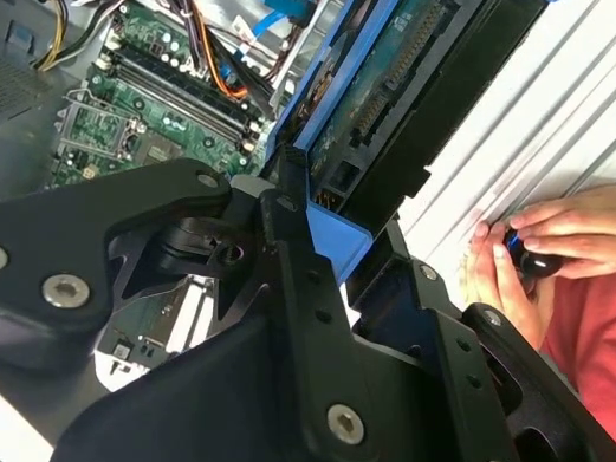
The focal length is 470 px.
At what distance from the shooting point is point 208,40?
0.369 m

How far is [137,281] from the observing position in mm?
101

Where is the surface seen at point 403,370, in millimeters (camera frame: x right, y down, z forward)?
(18, 26, 89)

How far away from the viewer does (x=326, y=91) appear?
0.499 feet

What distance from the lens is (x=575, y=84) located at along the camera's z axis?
448mm

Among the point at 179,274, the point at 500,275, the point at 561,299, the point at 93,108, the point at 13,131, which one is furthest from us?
the point at 561,299

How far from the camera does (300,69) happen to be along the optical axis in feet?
1.001

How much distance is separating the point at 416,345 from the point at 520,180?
45.3 centimetres

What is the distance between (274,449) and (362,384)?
0.052ft

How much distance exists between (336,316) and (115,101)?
43.0cm

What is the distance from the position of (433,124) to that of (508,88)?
1.275 ft

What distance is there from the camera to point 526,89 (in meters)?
0.451

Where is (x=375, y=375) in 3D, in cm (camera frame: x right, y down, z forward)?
(1.2, 2.6, 8.4)

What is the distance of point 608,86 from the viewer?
44.8cm

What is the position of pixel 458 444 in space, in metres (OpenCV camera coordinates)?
(0.023, 0.032, 0.071)

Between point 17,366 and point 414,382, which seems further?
point 414,382

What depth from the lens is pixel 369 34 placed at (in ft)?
0.438

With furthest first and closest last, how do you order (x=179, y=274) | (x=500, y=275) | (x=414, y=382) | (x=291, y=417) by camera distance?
1. (x=500, y=275)
2. (x=179, y=274)
3. (x=414, y=382)
4. (x=291, y=417)

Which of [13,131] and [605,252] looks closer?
[13,131]

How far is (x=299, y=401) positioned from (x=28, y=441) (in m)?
0.036

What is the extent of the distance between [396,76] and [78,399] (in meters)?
0.096

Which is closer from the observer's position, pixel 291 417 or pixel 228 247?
pixel 291 417

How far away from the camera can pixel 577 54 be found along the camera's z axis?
434mm
